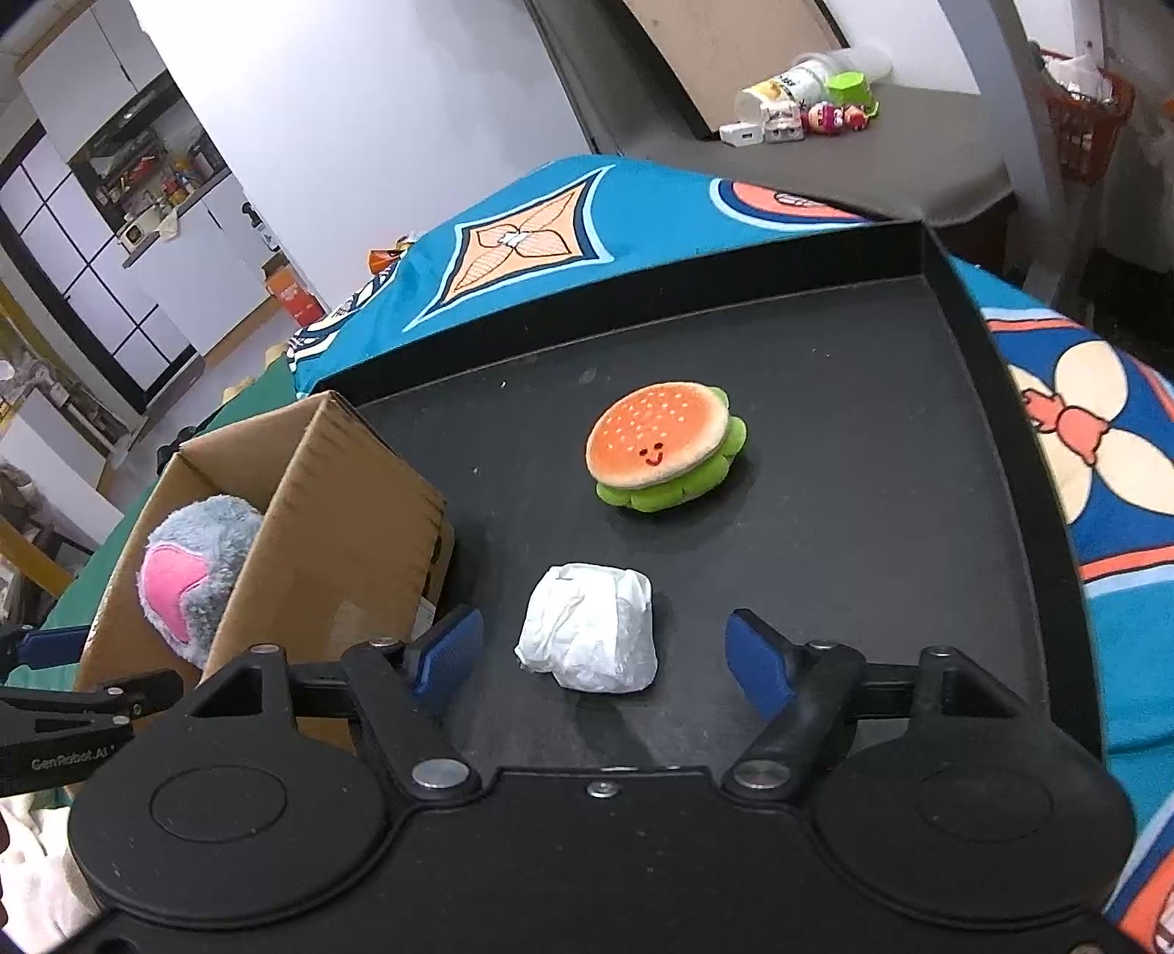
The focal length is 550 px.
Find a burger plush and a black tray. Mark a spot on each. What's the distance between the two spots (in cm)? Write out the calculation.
Burger plush: pixel (666, 442), depth ≈ 19.3 cm
Black tray: pixel (886, 514), depth ≈ 17.7 cm
Difference across the image ≈ 8.3 cm
Depth difference = 19.3 - 17.7 = 1.6 cm
Total distance = sqrt(difference across the image^2 + depth difference^2) = sqrt(8.3^2 + 1.6^2) = 8.5 cm
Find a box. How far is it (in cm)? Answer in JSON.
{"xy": [348, 558], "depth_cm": 17.6}
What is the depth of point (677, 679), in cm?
17.3
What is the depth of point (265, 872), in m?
0.035
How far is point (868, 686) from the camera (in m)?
0.085
